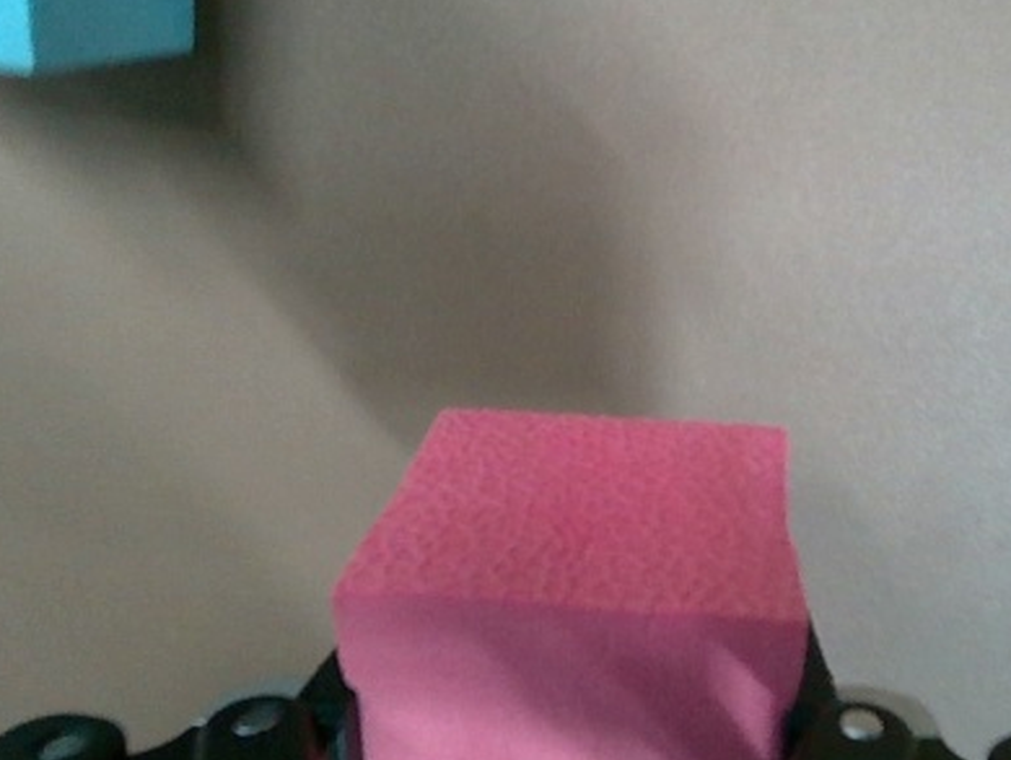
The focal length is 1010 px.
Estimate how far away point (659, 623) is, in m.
0.121
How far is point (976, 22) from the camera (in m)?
0.214
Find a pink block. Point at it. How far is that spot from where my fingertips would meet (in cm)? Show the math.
Where the fingertips would meet: at (590, 666), depth ≈ 16.4 cm
Pink block: at (574, 605), depth ≈ 12.2 cm
Ahead = object depth - fingertip depth = 12.2 - 16.4 = -4.2 cm
Right of the fingertips ≈ 0.1 cm
Down from the fingertips ≈ -2.3 cm
Distance = √(ahead² + right² + down²) = √((-4.2)² + 0.1² + (-2.3)²) = 4.8 cm
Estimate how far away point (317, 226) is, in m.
0.232
